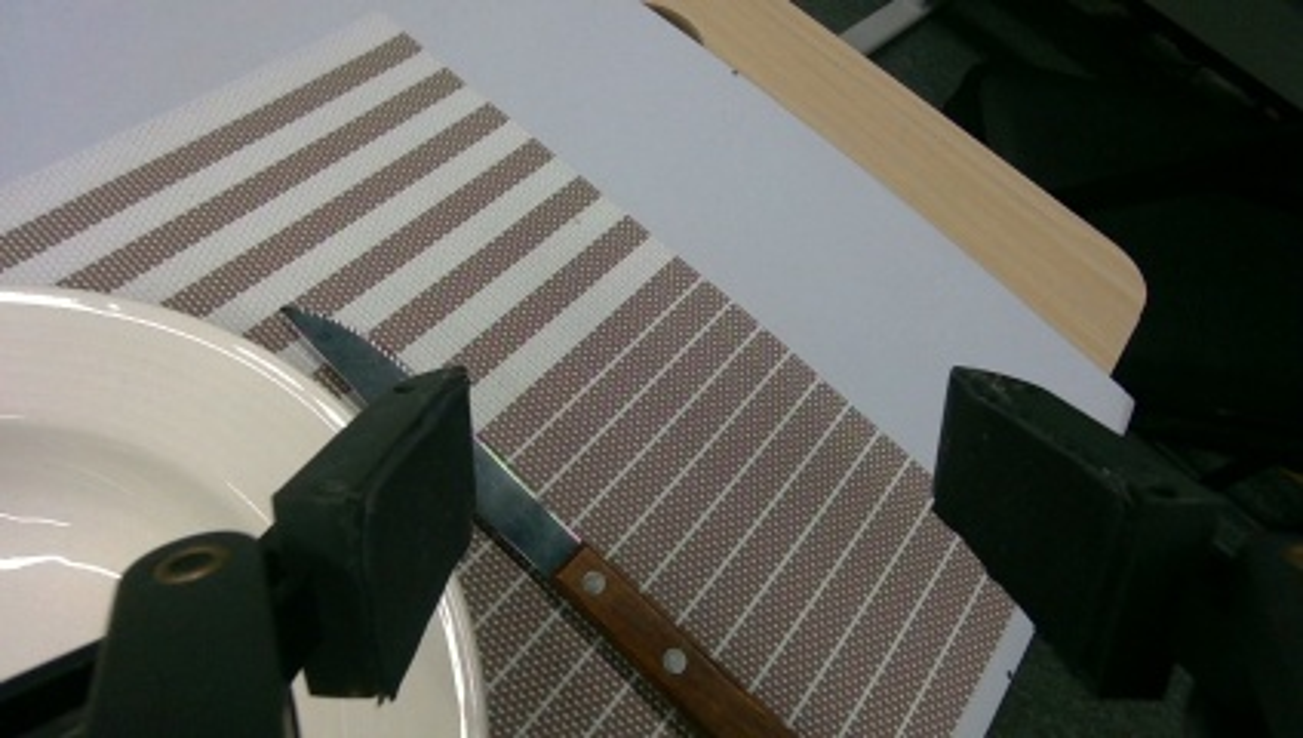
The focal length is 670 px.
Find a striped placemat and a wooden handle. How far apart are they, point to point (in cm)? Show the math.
Striped placemat: pixel (342, 192), depth ~ 21.5 cm
Wooden handle: pixel (668, 656), depth ~ 16.3 cm
Difference across the image ~ 16.5 cm
Depth difference = 21.5 - 16.3 = 5.2 cm
Straight-line distance = sqrt(difference across the image**2 + depth difference**2) = sqrt(16.5**2 + 5.2**2) = 17.3 cm
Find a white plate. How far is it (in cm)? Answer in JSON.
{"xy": [161, 422], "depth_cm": 14.9}
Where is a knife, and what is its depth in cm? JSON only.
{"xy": [720, 708], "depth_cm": 16.1}
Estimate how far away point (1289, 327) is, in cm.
62.3
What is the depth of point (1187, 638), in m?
0.07
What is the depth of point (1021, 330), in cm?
24.7
